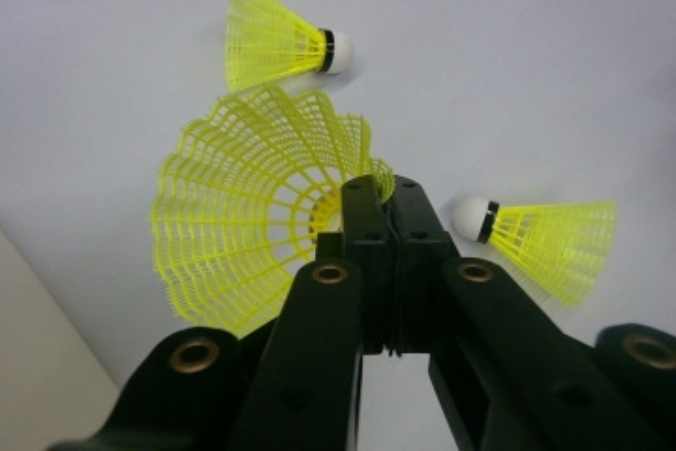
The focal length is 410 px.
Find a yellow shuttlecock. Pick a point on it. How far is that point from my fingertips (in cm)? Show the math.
Where the fingertips would meet: pixel (367, 207), depth ≈ 10.8 cm
Yellow shuttlecock: pixel (278, 47), depth ≈ 24.2 cm
Forward = object depth − fingertip depth = 24.2 − 10.8 = 13.4 cm
Right of the fingertips ≈ -4.7 cm
Down from the fingertips ≈ -10.1 cm
Total distance = √(forward² + right² + down²) = √(13.4² + (-4.7)² + (-10.1)²) = 17.4 cm
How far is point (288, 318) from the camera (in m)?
0.067
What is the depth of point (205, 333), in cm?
6.7
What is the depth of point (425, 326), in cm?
8.8
